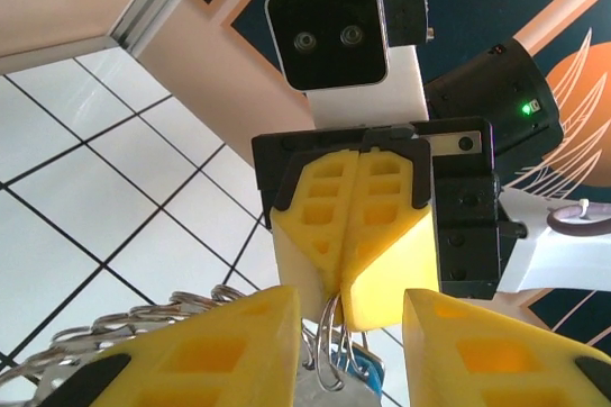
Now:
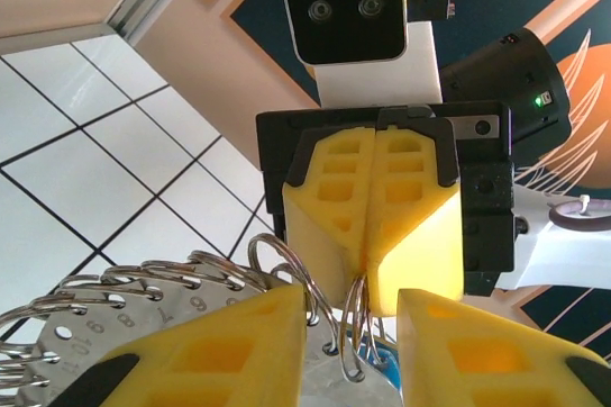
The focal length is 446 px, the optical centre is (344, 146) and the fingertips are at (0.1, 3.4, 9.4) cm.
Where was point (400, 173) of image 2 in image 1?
[378, 195]
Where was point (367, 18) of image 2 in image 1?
[350, 46]
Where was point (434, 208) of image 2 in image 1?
[405, 229]
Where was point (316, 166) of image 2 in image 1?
[301, 190]
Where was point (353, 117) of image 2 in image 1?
[340, 139]
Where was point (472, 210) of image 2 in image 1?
[458, 223]
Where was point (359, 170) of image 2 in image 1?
[341, 193]
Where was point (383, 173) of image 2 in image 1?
[363, 196]
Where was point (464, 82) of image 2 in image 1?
[454, 93]
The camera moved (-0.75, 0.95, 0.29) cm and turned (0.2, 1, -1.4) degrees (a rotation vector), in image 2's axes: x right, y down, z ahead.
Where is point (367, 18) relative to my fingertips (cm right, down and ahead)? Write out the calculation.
Match in image 1: (350, 46)
Lens distortion: small
Corrected for the turn = (350, 46) rotated by (-0.2, -1, 1.4) degrees = (345, 48)
Parallax in y = 48 − 18 = 30 px
Pixels from centre = 48 − 146 = -98 px
Depth = (focal length × move down − pixels from centre × move ahead) / parallax = (446 × 0.95 − (-98) × 0.29) / 30 = (423.7 − (-28.42)) / 30 = 452.12 / 30 = 15.1 cm
Right of the camera = (x − centre x) × depth / focal length = (367 − 344) × 15.1 / 446 = 0.8 cm
Down from the camera = (y − centre y) × depth / focal length = (18 − 146) × 15.1 / 446 = -4.3 cm
Offset = (right, down, depth) − fingertips = (0.8, -4.3, 15.1) − (0.1, 3.4, 9.4) = (0.7, -7.7, 5.7) cm
If I closed now, would that point be between the fingertips? no
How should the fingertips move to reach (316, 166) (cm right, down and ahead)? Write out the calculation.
Match in image 1: (301, 190)
Lens distortion: small
Corrected for the turn = (301, 190) rotated by (-0.2, -1, 1.4) degrees = (292, 190)
Parallax in x = 292 − 316 = -24 px
Pixels from centre = 292 − 344 = -52 px
Depth = (focal length × move right − pixels from centre × move ahead) / parallax = (446 × (-0.75) − (-52) × 0.29) / (-24) = (-334.5 − (-15.08)) / (-24) = -319.42 / (-24) = 13.3 cm
Right of the camera = (x − centre x) × depth / focal length = (316 − 344) × 13.3 / 446 = -0.8 cm
Down from the camera = (y − centre y) × depth / focal length = (166 − 146) × 13.3 / 446 = 0.6 cm
Offset = (right, down, depth) − fingertips = (-0.8, 0.6, 13.3) − (0.1, 3.4, 9.4) = (-0.9, -2.8, 3.9) cm
If I closed now, would that point be between the fingertips? no
